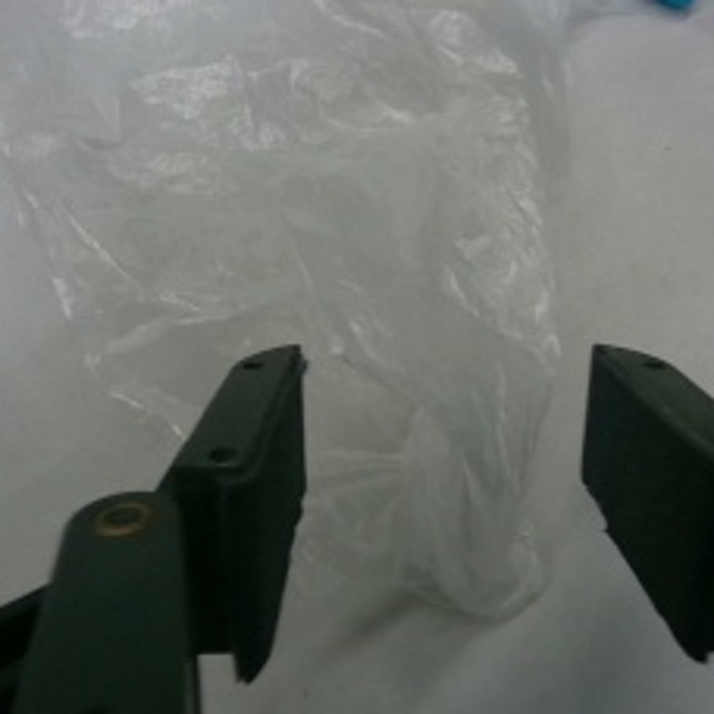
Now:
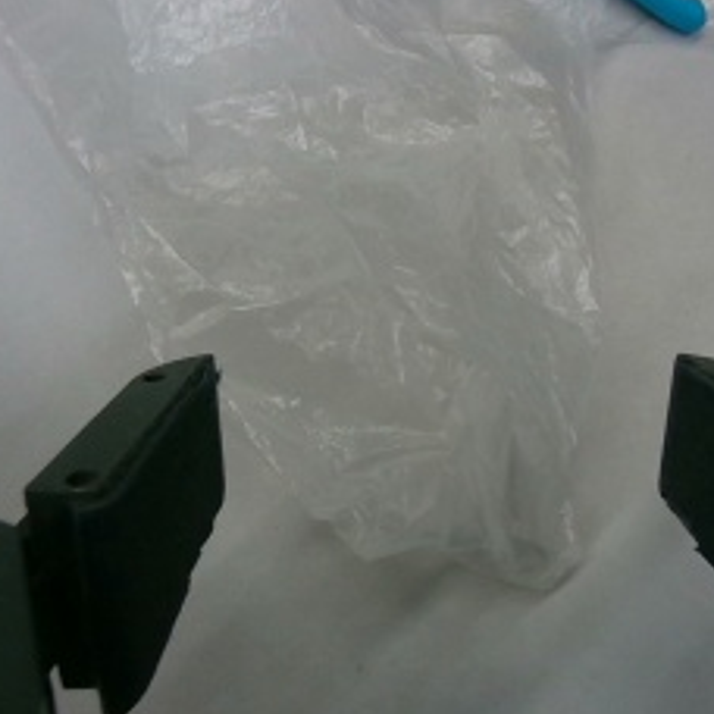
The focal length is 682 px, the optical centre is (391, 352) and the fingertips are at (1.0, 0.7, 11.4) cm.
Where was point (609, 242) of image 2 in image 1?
[580, 239]
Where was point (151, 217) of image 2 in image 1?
[88, 210]
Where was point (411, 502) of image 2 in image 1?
[364, 525]
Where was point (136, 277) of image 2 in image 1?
[68, 286]
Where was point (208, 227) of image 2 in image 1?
[152, 219]
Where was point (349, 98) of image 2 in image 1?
[302, 75]
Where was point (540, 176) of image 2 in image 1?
[504, 180]
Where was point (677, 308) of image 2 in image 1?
[648, 312]
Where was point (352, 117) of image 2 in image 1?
[305, 98]
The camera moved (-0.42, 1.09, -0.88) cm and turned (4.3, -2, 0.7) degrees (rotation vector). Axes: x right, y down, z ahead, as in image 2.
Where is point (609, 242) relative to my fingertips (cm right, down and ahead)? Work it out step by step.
Match in image 1: (580, 239)
Lens distortion: small
Without the rotation = (580, 239) rotated by (-4.3, 2, -0.7) degrees = (603, 288)
Parallax in y = 288 - 242 = 46 px
Pixels from centre = 288 - 352 = -64 px
Depth = (focal length * move down - pixels from centre * move ahead) / parallax = (682 * 1.09 - (-64) * (-0.88)) / 46 = (743.38 - 56.32) / 46 = 687.06 / 46 = 14.9 cm
Right of the camera = (x - centre x) * depth / focal length = (609 - 391) * 14.9 / 682 = 4.8 cm
Down from the camera = (y - centre y) * depth / focal length = (242 - 352) * 14.9 / 682 = -2.4 cm
Offset = (right, down, depth) - fingertips = (4.8, -2.4, 14.9) - (1.0, 0.7, 11.4) = (3.8, -3.1, 3.5) cm
Between the fingers? no
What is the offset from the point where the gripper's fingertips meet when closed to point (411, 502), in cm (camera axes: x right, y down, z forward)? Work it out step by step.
Match in image 1: (364, 525)
Lens distortion: small
Without the rotation = (364, 525) rotated by (-4.3, 2, -0.7) degrees = (390, 581)
Parallax in y = 581 - 502 = 79 px
Pixels from centre = 581 - 352 = 229 px
Depth = (focal length * move down - pixels from centre * move ahead) / parallax = (682 * 1.09 - 229 * (-0.88)) / 79 = (743.38 - (-201.52)) / 79 = 944.9 / 79 = 12.0 cm
Right of the camera = (x - centre x) * depth / focal length = (411 - 391) * 12.0 / 682 = 0.4 cm
Down from the camera = (y - centre y) * depth / focal length = (502 - 352) * 12.0 / 682 = 2.6 cm
Offset = (right, down, depth) - fingertips = (0.4, 2.6, 12.0) - (1.0, 0.7, 11.4) = (-0.6, 1.9, 0.6) cm
Between the fingers? no
